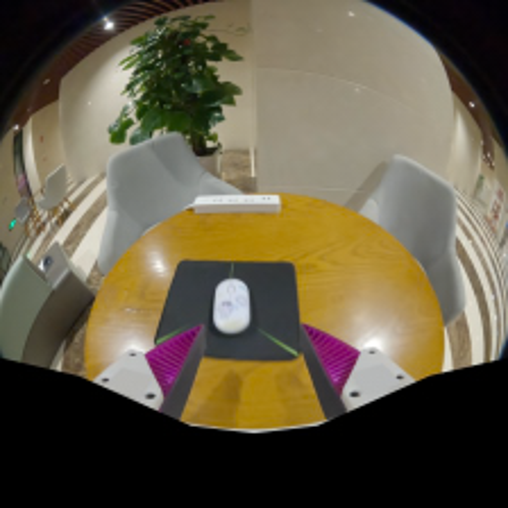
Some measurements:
Question: width check, the mouse near (232, 305) vs 3 centimetres: is it wider
Answer: Yes

Question: How much distance separates the camera from the mouse near (232, 305)? Tell me briefly.
Answer: The camera is 31.6 centimetres from the mouse near (232, 305).

